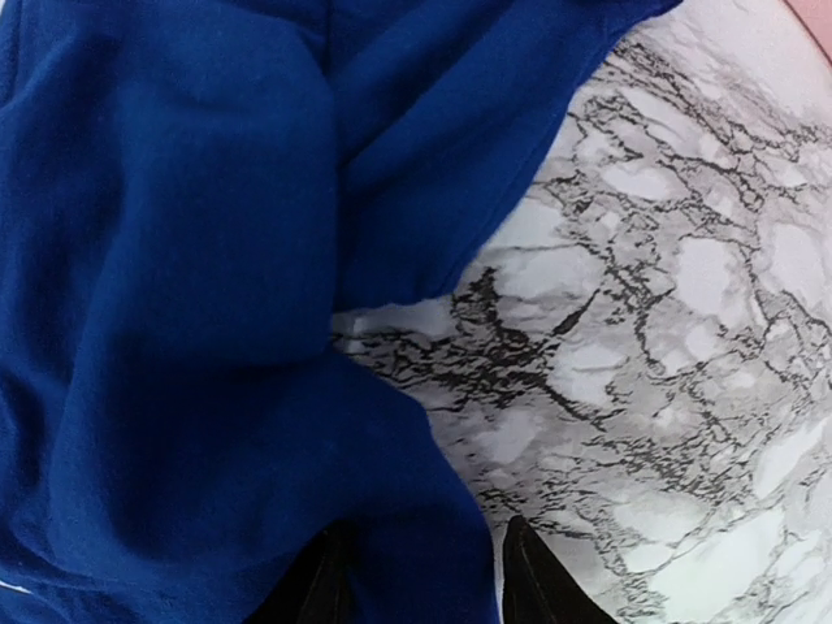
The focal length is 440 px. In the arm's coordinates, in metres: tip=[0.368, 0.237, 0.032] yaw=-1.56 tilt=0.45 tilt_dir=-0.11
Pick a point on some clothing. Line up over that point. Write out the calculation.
Clothing: at (229, 172)
Where the gripper would land: (423, 538)
Offset right in the image: about -0.037 m
Offset up in the image: about 0.080 m
Image right, in the arm's axes = (cos(yaw), sin(yaw)) = (cos(-1.56), sin(-1.56)) = (0.011, -1.000)
Image up, in the arm's axes = (-sin(yaw), cos(yaw)) = (1.000, 0.011)
Move = offset right * image right + offset up * image up = -0.037 * (0.011, -1.000) + 0.080 * (1.000, 0.011) = (0.080, 0.038) m
New position = tip + move = (0.368, 0.237) + (0.080, 0.038) = (0.448, 0.275) m
Distance to move = sqrt(0.080^2 + 0.038^2) = 0.089 m
Already lined up (within 0.02 m)? 0.089 >= 0.02, so no
